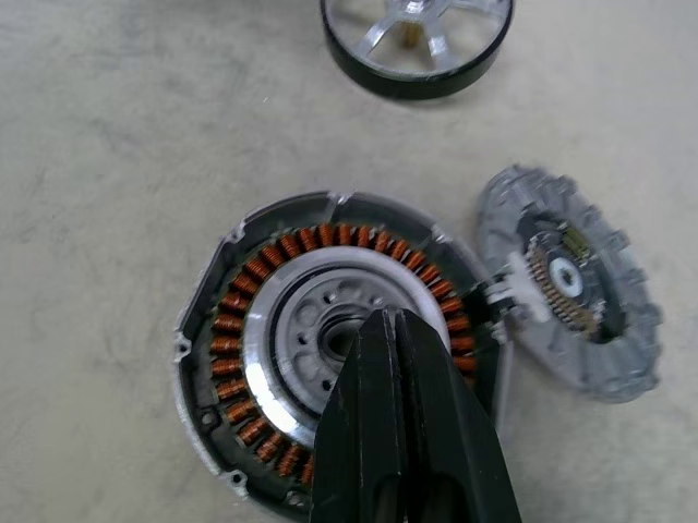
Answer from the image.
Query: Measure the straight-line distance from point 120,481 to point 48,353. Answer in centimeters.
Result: 3.9 cm
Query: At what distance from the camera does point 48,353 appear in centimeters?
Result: 11.3 cm
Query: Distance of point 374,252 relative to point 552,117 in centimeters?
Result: 13.9 cm
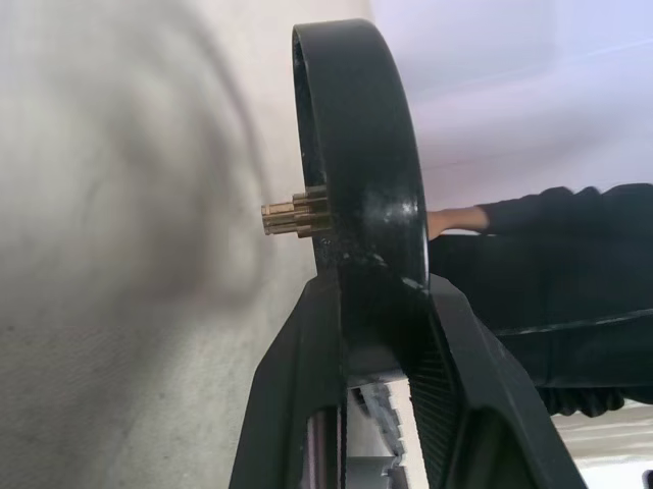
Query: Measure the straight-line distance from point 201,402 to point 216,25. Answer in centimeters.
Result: 14.2 cm
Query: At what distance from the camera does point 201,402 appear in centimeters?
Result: 11.5 cm
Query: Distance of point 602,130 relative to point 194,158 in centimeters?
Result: 101.3 cm
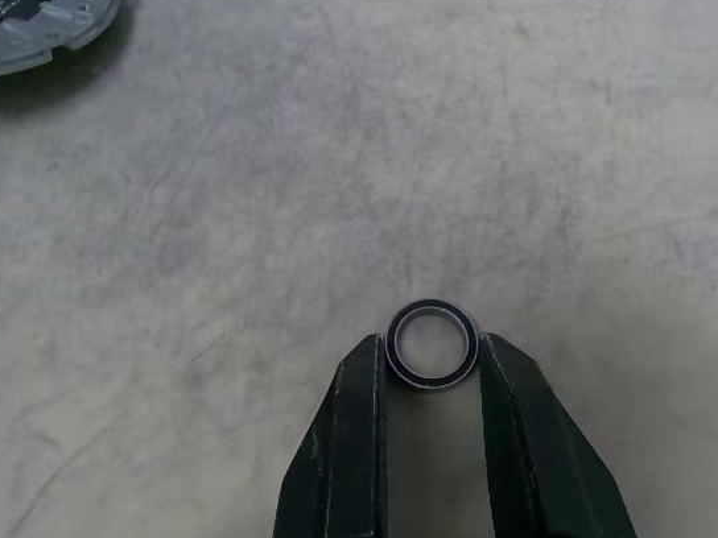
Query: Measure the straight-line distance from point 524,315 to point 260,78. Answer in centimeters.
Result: 9.7 cm
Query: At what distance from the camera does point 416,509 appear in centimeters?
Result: 9.4 cm
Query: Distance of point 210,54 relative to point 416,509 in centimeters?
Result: 13.3 cm
